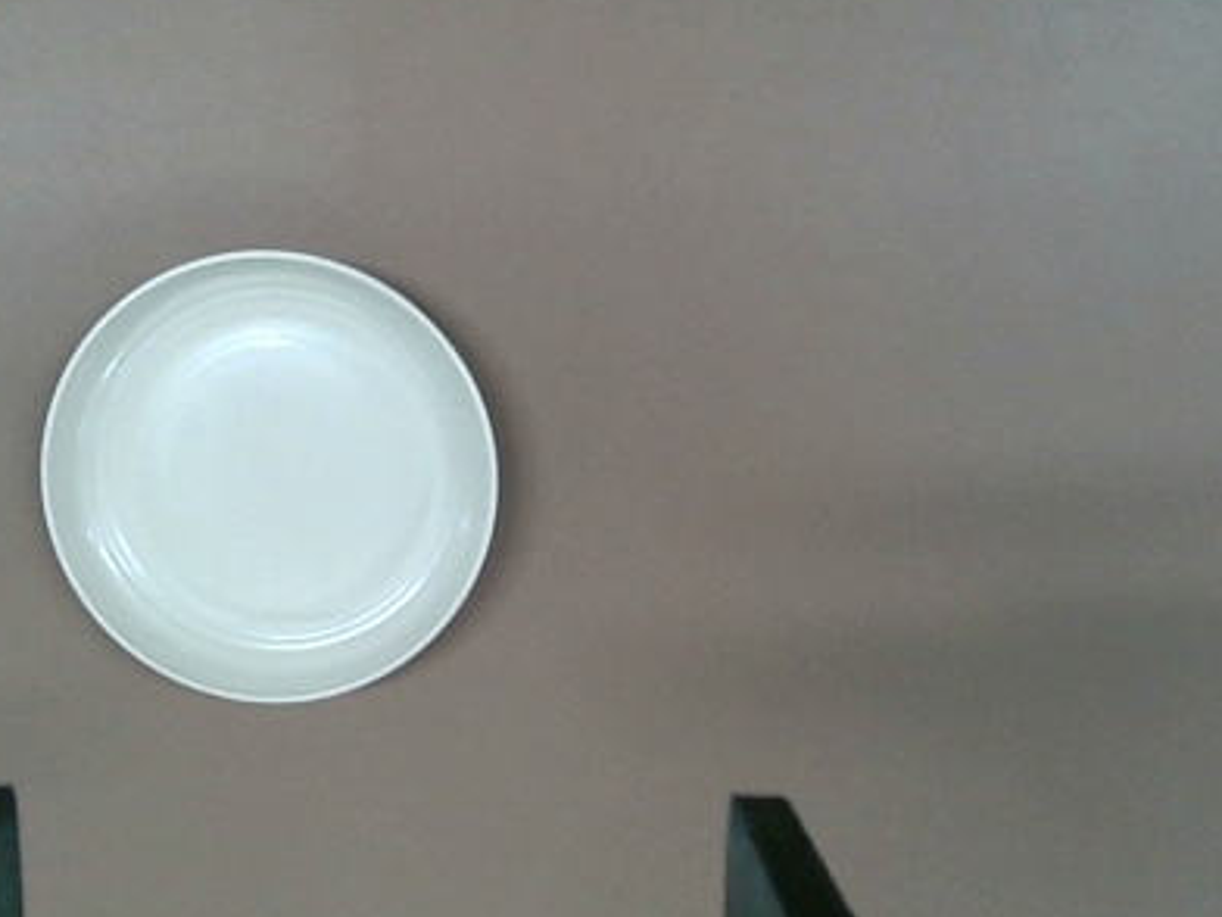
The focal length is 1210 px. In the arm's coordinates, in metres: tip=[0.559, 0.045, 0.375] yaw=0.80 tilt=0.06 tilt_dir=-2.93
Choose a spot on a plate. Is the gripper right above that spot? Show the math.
Plate: pixel (263, 453)
Spot straight below the gripper: (473, 453)
Offset right in the picture ≈ -0.094 m
Offset up in the picture ≈ -0.002 m
Picture right, in the arm's axes = (cos(yaw), sin(yaw)) = (cos(0.80), sin(0.80)) = (0.697, 0.717)
Picture up, in the arm's axes = (-sin(yaw), cos(yaw)) = (-0.717, 0.697)
Move = offset right * picture right + offset up * picture up = -0.094 * (0.697, 0.717) + (-0.002) * (-0.717, 0.697) = (-0.064, -0.069) m
New position = tip + move = (0.559, 0.045) + (-0.064, -0.069) = (0.495, -0.024) m
Length of the move = sqrt((-0.064)^2 + (-0.069)^2) = 0.094 m
Lined up (within 0.02 m)? 0.094 >= 0.02, so no
